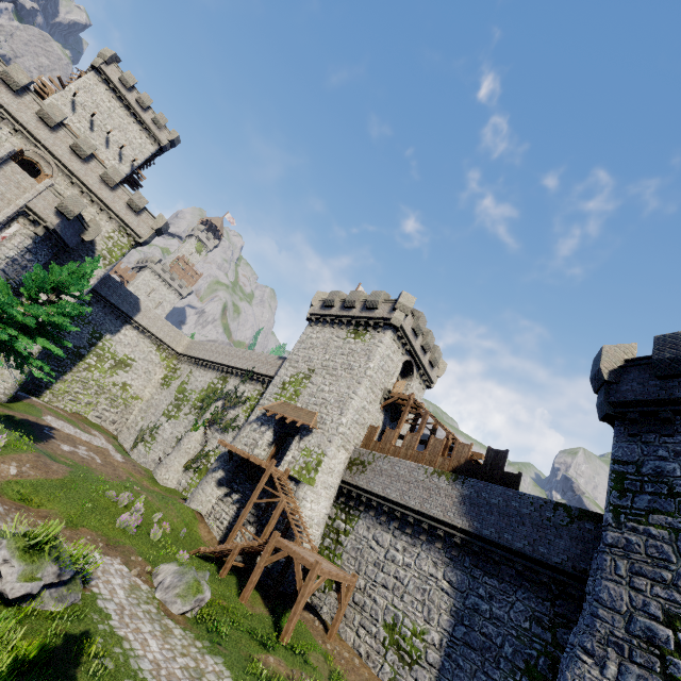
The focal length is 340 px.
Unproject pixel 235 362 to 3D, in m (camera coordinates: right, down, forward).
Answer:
(-12.63, 2.63, 41.03)

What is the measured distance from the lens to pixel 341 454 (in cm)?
2448

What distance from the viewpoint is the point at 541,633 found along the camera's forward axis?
43.5 feet

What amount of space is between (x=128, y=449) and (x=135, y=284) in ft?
157

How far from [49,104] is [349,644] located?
46.7 m

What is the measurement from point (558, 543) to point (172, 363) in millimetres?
48586

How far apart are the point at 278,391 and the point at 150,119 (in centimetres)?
4299

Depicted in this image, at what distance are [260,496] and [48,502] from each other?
12205 millimetres

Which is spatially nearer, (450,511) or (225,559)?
(450,511)

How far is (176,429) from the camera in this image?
39.2 meters

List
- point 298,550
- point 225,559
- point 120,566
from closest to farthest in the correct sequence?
point 120,566
point 298,550
point 225,559

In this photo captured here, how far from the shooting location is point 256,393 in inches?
1432

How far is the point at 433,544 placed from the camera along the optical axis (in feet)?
59.3

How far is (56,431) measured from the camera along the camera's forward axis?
29734 mm

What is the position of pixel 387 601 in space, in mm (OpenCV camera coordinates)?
(2475, 13654, 17797)

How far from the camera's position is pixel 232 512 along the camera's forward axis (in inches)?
973

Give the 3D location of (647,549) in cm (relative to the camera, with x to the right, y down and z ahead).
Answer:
(980, 668, 1088)

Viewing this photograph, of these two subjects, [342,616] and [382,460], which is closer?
[342,616]

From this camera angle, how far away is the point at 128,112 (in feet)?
146

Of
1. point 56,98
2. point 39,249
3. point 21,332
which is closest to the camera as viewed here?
point 21,332

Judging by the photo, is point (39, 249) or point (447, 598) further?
point (39, 249)

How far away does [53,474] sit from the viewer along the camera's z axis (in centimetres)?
1759

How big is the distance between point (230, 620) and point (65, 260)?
34410mm
